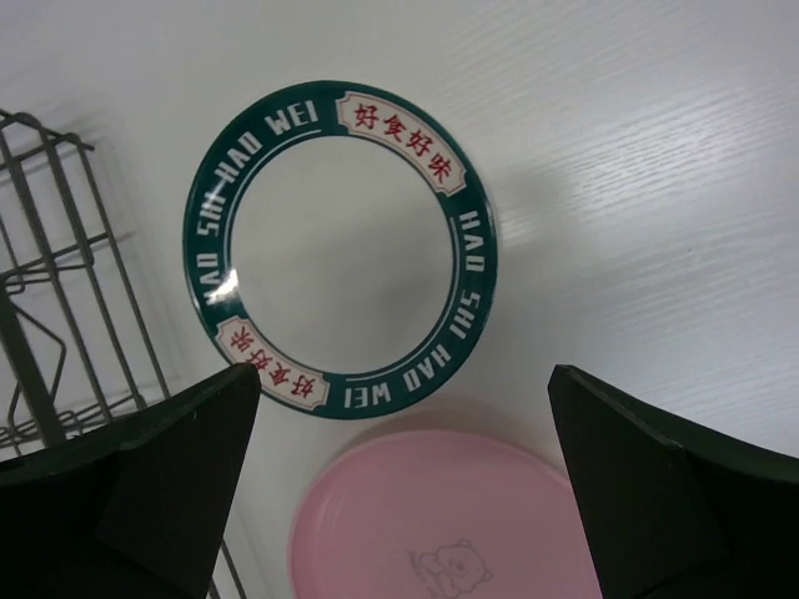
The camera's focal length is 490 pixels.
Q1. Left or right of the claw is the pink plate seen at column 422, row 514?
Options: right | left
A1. right

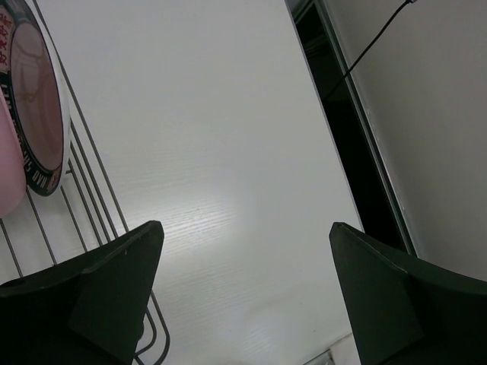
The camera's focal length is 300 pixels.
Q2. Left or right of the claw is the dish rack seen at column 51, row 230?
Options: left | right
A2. left

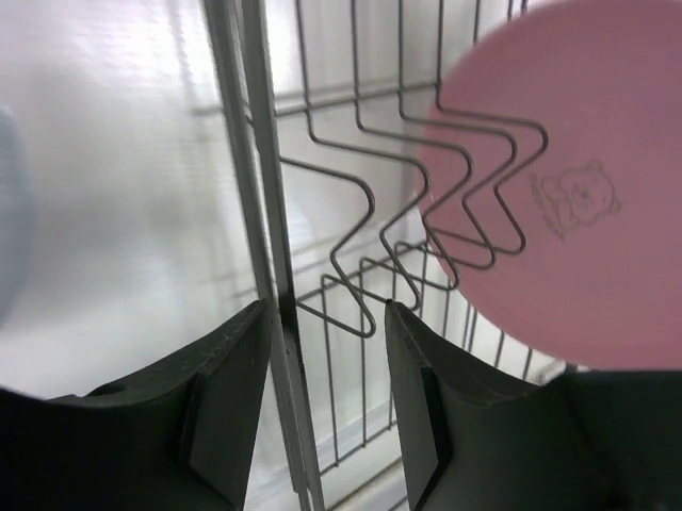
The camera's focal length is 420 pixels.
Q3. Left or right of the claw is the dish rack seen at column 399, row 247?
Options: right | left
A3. right

